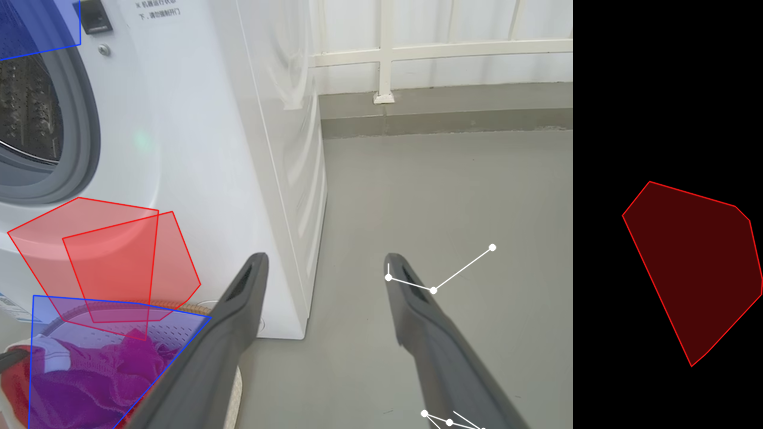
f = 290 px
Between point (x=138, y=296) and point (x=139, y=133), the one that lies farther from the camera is point (x=138, y=296).
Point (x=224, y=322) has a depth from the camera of 72 mm.
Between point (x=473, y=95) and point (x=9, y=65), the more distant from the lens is point (x=473, y=95).
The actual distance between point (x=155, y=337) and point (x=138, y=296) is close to 74 mm.
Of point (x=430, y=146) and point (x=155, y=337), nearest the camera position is point (x=155, y=337).
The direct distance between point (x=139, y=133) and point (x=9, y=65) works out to 492 mm.
